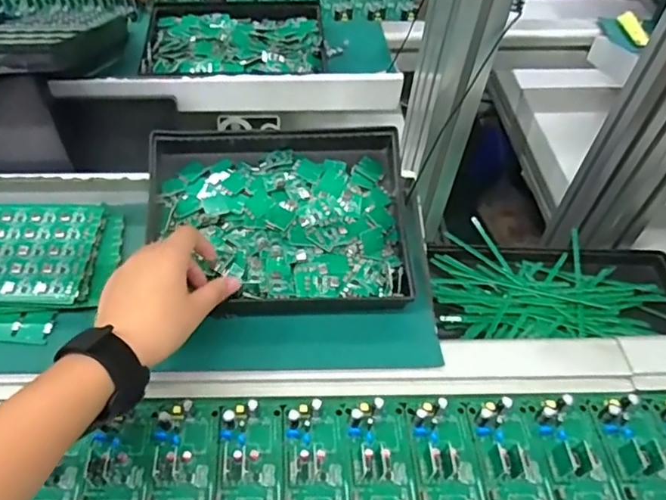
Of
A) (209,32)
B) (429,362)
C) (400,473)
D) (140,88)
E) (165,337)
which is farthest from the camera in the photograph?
(209,32)

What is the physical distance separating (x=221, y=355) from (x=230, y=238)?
0.106 m

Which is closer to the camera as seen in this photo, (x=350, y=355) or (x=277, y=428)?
(x=277, y=428)

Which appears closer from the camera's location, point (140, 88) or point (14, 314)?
point (14, 314)

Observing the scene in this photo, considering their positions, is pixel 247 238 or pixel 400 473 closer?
pixel 400 473

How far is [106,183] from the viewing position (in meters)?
0.519

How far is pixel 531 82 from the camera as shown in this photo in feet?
3.025

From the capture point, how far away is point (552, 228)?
81.3 cm

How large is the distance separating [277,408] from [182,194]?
206mm

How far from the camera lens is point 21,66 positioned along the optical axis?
489 mm

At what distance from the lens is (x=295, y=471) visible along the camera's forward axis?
0.394 metres

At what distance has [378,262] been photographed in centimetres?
47.8

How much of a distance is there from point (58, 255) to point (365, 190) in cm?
28.2

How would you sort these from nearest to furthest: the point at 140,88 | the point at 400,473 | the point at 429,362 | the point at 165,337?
1. the point at 165,337
2. the point at 400,473
3. the point at 429,362
4. the point at 140,88

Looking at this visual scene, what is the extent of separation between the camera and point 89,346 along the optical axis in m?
0.314

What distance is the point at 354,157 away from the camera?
0.524m

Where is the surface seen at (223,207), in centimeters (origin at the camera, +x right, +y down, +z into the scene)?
(-9.8, -3.8, 48.2)

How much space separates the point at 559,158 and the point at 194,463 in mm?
665

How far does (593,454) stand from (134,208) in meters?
0.454

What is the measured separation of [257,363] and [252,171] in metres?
0.179

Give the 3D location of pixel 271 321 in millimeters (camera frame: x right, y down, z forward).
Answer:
(-53, 60, 460)

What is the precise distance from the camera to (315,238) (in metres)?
0.471

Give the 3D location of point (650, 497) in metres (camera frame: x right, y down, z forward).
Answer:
(0.223, 0.175, 0.408)
